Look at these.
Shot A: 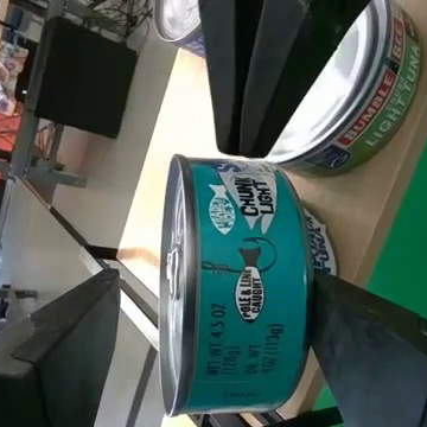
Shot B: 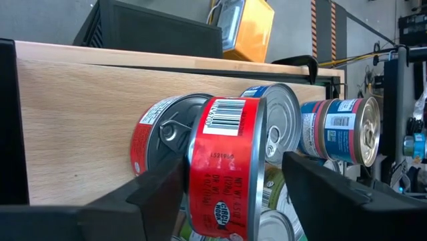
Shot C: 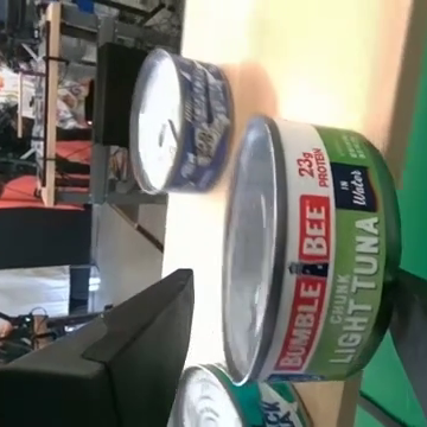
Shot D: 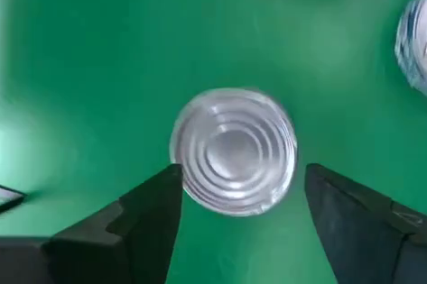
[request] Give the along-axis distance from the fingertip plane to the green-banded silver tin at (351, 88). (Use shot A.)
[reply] Roughly 48 millimetres ahead of the tips.
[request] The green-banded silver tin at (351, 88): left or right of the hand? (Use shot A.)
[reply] The green-banded silver tin at (351, 88)? right.
